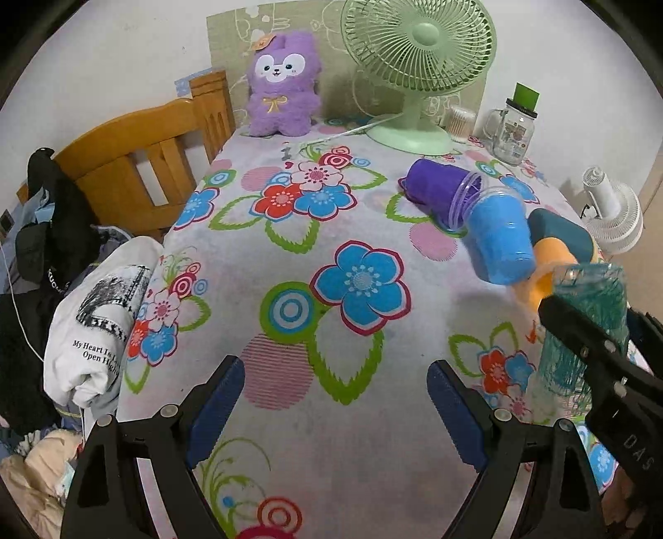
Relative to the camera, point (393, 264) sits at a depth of 23.3 centimeters.
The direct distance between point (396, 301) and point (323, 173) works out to 21.0 centimeters.
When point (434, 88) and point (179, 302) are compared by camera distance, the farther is point (434, 88).
